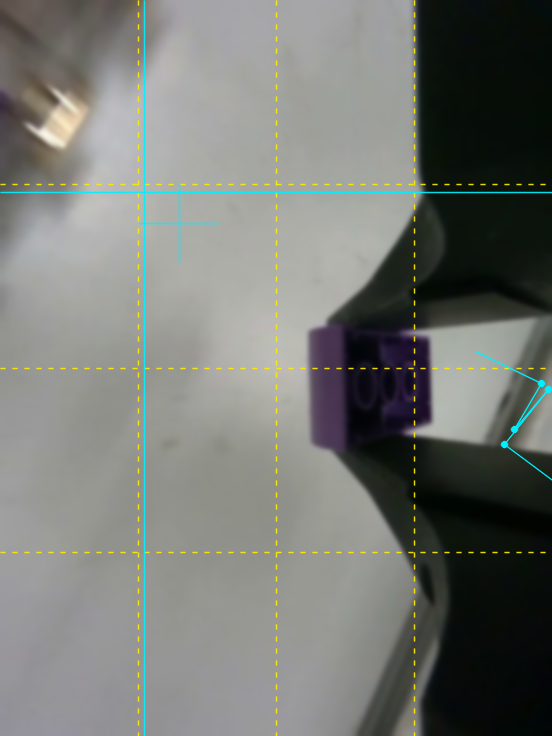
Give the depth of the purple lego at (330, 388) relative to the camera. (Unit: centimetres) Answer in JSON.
{"estimate_cm": 12.9}

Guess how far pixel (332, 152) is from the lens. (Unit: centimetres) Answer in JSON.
{"estimate_cm": 26.0}

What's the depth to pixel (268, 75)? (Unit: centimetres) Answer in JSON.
{"estimate_cm": 24.0}

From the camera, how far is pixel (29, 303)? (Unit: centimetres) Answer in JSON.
{"estimate_cm": 19.5}

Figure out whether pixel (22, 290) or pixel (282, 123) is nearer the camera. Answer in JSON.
{"estimate": "pixel (22, 290)"}

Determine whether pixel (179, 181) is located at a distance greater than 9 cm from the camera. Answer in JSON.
{"estimate": true}

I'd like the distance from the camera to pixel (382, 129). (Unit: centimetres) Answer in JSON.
{"estimate_cm": 27.5}

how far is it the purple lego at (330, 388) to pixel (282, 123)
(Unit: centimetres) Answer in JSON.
{"estimate_cm": 18.0}

